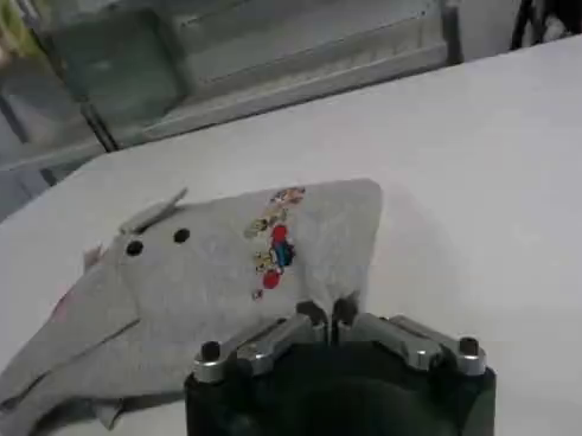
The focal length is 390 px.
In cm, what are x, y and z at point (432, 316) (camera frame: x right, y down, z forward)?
(8.0, 5.6, 21.6)

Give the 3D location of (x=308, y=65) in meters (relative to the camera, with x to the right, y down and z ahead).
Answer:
(0.055, -0.453, 1.176)

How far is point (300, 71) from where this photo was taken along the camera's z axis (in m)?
1.16

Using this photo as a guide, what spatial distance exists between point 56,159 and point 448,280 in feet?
4.95

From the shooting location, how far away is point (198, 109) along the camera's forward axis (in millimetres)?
1247

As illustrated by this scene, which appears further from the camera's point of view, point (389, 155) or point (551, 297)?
point (389, 155)

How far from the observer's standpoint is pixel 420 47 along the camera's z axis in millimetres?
933

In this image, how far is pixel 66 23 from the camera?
1096mm

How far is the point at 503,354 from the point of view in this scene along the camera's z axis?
7.19 inches

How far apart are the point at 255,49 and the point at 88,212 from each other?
0.99m

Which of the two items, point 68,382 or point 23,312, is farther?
point 23,312

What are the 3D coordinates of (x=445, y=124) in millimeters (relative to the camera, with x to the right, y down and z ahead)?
(162, -98, 404)

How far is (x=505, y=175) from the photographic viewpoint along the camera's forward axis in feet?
0.97

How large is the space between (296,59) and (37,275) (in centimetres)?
106.0

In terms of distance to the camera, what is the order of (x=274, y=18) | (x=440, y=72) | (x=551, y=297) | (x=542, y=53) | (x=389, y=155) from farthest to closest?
(x=274, y=18) > (x=440, y=72) > (x=542, y=53) > (x=389, y=155) > (x=551, y=297)

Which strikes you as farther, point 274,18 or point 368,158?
point 274,18

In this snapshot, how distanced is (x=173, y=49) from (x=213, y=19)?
19.9 cm

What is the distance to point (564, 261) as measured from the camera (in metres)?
0.21

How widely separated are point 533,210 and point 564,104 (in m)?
0.17

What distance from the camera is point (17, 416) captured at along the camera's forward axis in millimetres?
265

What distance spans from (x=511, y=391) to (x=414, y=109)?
368 millimetres

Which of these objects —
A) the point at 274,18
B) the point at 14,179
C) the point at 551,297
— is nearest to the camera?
the point at 551,297

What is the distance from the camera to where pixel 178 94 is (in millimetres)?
1487
